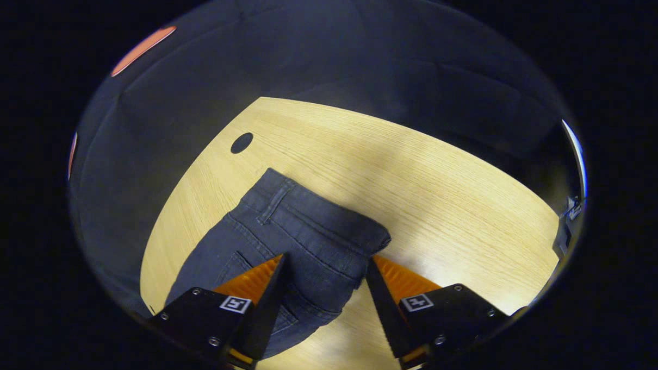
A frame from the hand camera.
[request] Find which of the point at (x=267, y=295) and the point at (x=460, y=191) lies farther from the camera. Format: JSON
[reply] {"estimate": "point at (x=460, y=191)"}
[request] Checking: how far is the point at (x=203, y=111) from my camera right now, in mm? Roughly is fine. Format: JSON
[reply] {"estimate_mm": 295}
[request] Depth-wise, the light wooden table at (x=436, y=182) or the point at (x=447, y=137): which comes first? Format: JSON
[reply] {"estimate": "light wooden table at (x=436, y=182)"}
